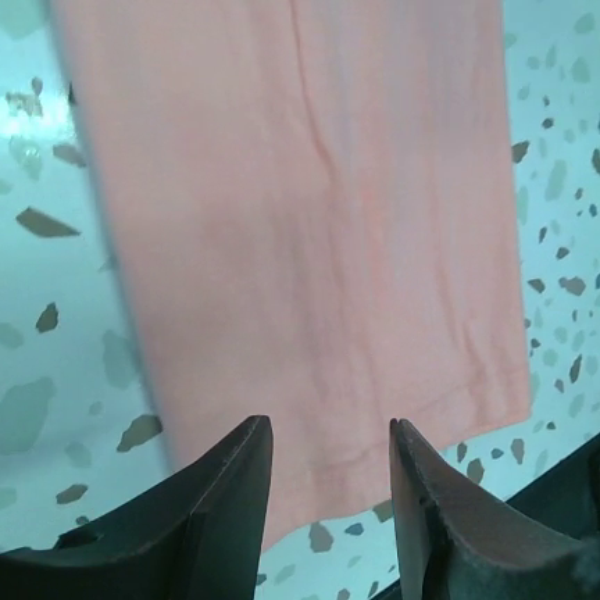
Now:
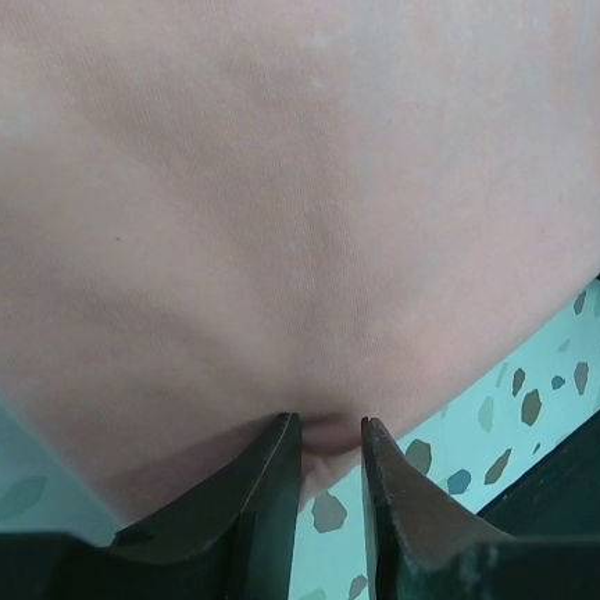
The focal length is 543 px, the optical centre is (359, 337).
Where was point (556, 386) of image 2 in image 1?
[495, 456]
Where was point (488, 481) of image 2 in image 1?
hidden
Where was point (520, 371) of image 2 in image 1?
[462, 445]
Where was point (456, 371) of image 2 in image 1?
hidden
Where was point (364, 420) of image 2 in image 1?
moved
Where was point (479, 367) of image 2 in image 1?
hidden
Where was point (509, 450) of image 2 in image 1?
hidden
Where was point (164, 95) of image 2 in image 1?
[228, 299]
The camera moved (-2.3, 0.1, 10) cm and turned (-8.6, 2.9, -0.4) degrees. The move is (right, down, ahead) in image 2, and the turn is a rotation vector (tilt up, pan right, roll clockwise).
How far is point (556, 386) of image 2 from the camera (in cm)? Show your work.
In image 1: (495, 456)
Lens distortion: small
Corrected for the turn = (495, 456) rotated by (8.6, -2.9, 0.4) degrees = (463, 373)
Shift in x = 463 - 556 = -93 px
Pixels from centre = 463 - 359 = 104 px
Depth = (focal length × move right - pixels from centre × move ahead) / shift = (543 × (-2.3) - 104 × 10) / (-93) = (-1248.9 - 1040) / (-93) = -2288.9 / (-93) = 24.6 cm
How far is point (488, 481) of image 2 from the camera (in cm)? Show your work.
In image 1: hidden, so can't triangulate
Depth ≈ 23.7 cm
